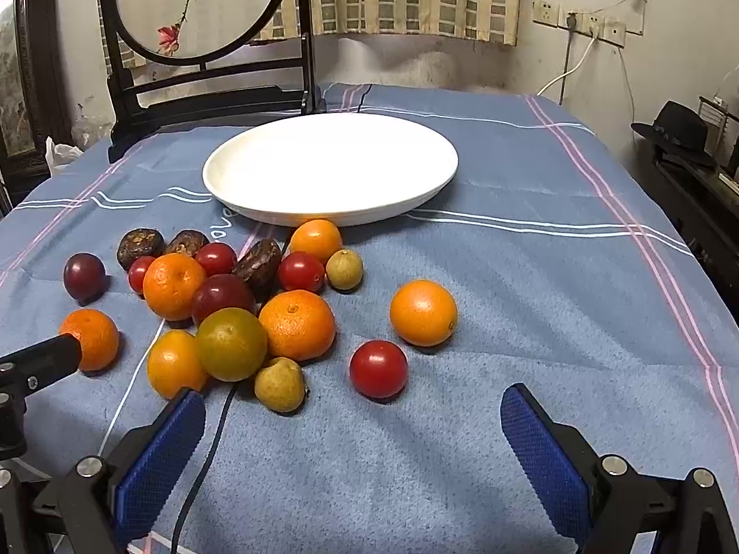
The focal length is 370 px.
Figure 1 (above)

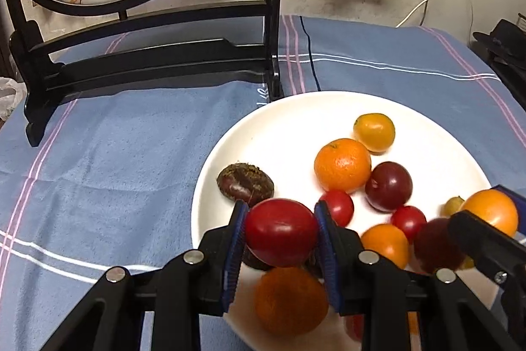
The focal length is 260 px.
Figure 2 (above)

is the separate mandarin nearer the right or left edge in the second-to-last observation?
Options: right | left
left
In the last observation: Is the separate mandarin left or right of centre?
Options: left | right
right
